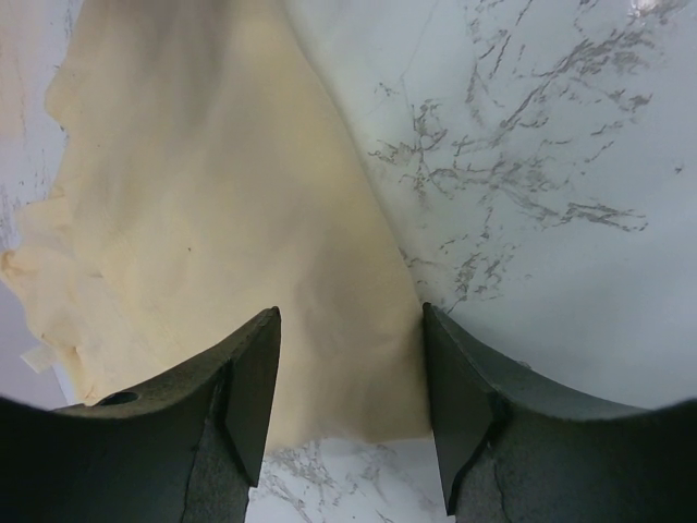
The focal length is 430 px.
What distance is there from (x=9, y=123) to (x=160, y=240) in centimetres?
30.7

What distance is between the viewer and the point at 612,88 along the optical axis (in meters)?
0.103

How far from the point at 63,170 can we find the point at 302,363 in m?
0.253

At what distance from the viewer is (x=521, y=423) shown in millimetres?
62

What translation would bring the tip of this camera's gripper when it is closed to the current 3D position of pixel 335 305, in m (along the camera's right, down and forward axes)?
(-0.006, -0.002, 0.021)

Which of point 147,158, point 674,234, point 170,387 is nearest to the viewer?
point 170,387

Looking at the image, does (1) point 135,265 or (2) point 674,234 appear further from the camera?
(1) point 135,265

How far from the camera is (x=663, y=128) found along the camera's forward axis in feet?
0.324

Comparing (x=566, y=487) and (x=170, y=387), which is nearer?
(x=566, y=487)

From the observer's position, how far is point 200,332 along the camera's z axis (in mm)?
247

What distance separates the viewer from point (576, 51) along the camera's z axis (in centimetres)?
10.6

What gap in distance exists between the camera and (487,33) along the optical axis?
11.9 centimetres

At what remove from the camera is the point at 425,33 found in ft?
0.426

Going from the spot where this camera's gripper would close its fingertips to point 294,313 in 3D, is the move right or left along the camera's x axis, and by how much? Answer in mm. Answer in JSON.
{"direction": "left", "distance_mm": 25}

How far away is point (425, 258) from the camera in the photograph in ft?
0.486

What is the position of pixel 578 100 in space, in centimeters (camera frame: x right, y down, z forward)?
(5.7, -4.2, 10.8)

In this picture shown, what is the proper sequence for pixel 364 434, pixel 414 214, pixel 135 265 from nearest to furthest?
pixel 414 214 → pixel 364 434 → pixel 135 265

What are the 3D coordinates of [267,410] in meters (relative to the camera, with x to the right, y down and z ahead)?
(-0.026, 0.044, 0.127)

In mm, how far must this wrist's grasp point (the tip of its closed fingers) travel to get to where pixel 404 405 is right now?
44

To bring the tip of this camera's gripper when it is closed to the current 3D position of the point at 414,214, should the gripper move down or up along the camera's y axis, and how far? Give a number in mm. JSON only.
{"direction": "up", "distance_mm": 35}

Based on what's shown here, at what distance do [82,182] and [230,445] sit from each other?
28.0 cm

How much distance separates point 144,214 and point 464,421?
224mm

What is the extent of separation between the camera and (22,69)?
354 millimetres

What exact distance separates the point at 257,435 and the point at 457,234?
85 mm

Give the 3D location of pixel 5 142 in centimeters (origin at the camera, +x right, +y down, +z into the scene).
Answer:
(-35.7, -12.3, 43.1)

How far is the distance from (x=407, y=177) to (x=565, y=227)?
53 millimetres
